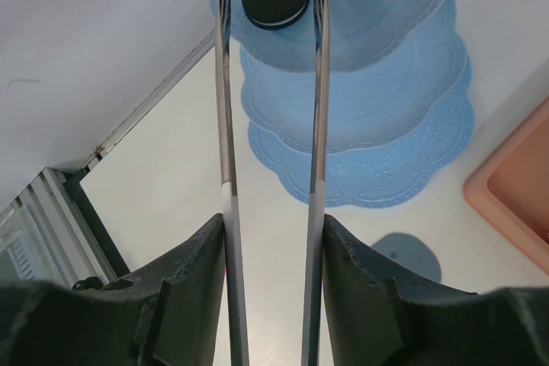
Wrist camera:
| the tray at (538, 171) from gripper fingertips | 11.9 in |
